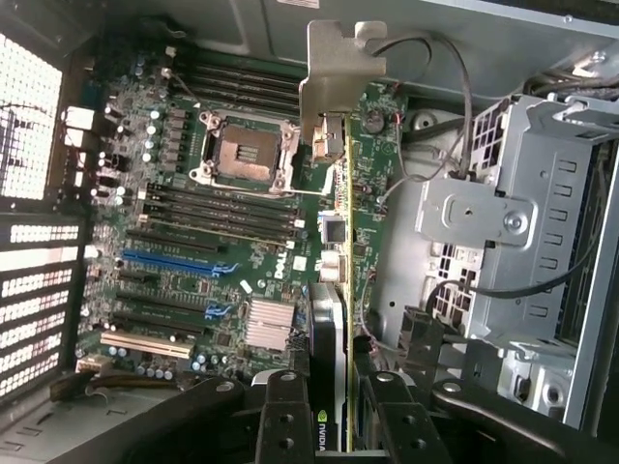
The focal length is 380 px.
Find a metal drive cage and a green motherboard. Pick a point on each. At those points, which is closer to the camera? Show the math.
Metal drive cage: at (503, 213), depth ≈ 29.0 cm
Green motherboard: at (193, 222), depth ≈ 36.7 cm
Compare the depths: 29.0 < 36.7
Answer: metal drive cage
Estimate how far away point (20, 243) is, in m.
0.287
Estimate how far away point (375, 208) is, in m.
0.368
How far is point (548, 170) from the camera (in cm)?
29.0
